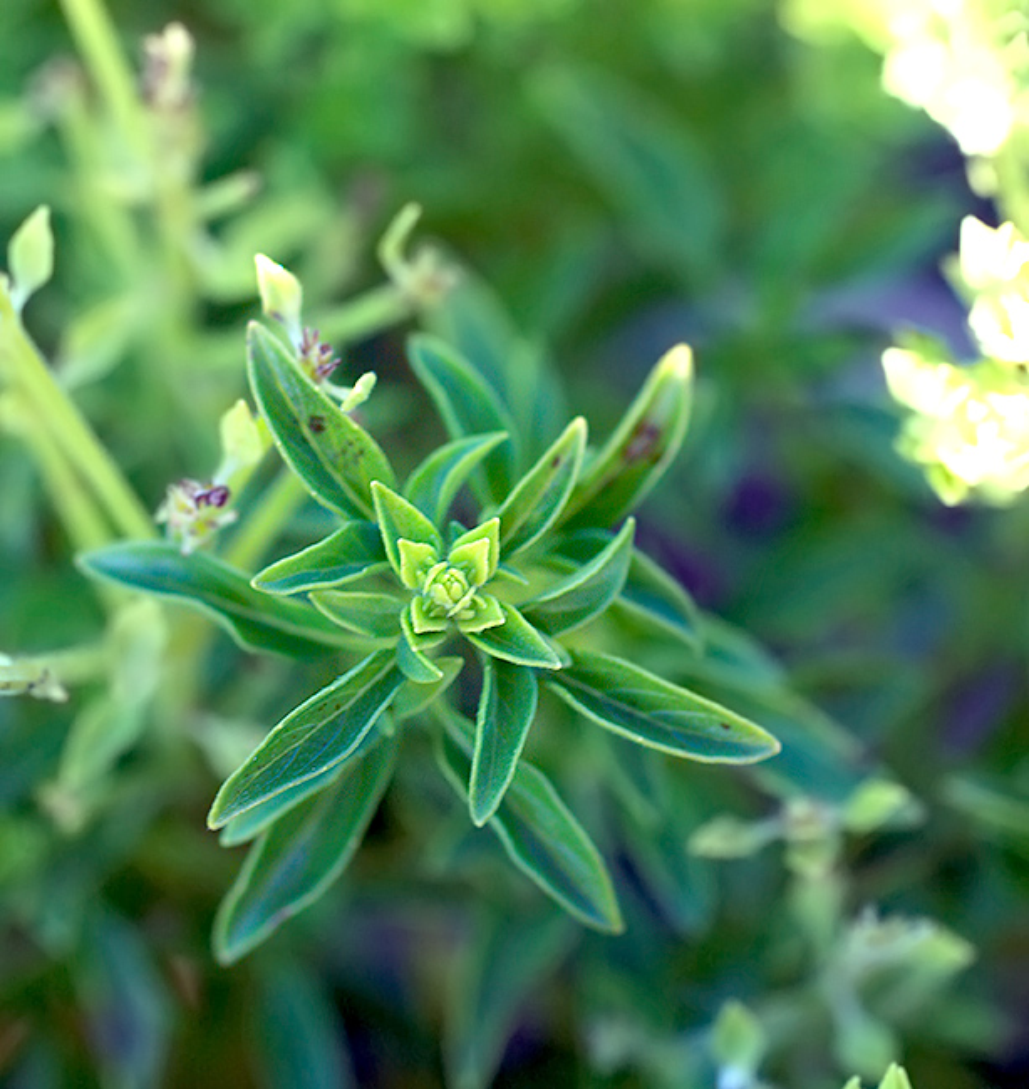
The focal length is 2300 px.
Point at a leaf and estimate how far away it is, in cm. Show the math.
Location: (217, 595)
Opposite edges: (93, 552), (347, 645)
Size in the image = √((347 − 93)² + (645 − 552)²) = 270 px
Real size ≈ 2.3 cm
Distance = focal length × real size ÷ size in the image = 2300 × 2.3 ÷ 270 = 19.6 cm
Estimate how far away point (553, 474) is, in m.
0.19
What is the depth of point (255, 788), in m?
0.18
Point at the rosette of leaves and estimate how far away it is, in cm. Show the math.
Location: (441, 625)
Opposite edges: (225, 957), (672, 349)
Size in the image = √((672 − 225)² + (957 − 349)²) = 755 px
Real size ≈ 6.2 cm
Distance = focal length × real size ÷ size in the image = 2300 × 6.2 ÷ 755 = 18.9 cm
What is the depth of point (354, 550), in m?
0.19
